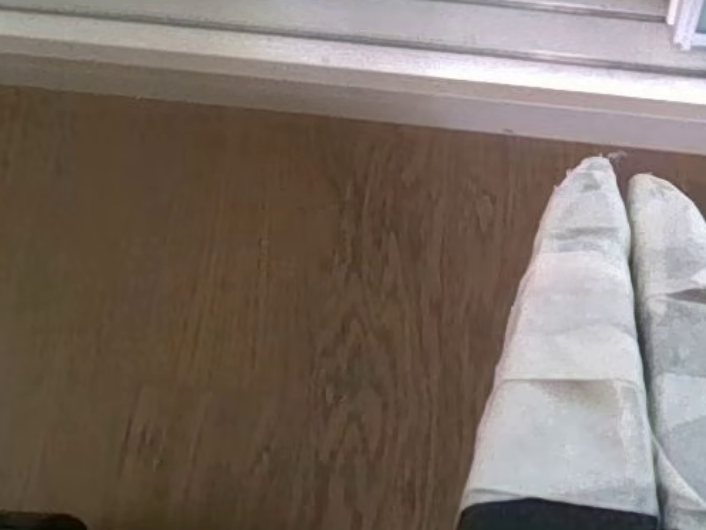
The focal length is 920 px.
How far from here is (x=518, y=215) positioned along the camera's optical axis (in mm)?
715

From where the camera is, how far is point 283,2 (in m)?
0.714

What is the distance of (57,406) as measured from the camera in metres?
0.744

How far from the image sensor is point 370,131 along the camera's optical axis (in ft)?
2.479

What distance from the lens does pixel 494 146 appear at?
0.733 m

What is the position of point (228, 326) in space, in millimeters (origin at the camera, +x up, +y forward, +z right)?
(-47, 736, -91)

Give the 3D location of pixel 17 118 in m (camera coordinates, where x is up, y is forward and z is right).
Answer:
(0.121, 0.815, -0.268)

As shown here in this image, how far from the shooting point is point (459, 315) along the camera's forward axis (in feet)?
2.309

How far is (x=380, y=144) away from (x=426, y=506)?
0.938ft

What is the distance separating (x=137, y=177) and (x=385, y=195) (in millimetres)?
201

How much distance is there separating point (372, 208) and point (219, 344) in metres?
0.156

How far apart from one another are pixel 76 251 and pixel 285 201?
0.168 metres

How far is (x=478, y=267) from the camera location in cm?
71.0

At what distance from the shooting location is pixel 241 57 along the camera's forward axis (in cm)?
71.4

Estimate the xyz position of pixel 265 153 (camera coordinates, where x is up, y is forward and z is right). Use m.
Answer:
(0.091, 0.768, -0.066)

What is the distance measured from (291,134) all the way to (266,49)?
81 millimetres

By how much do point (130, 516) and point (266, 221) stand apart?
0.240 m

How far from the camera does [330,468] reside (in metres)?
0.693
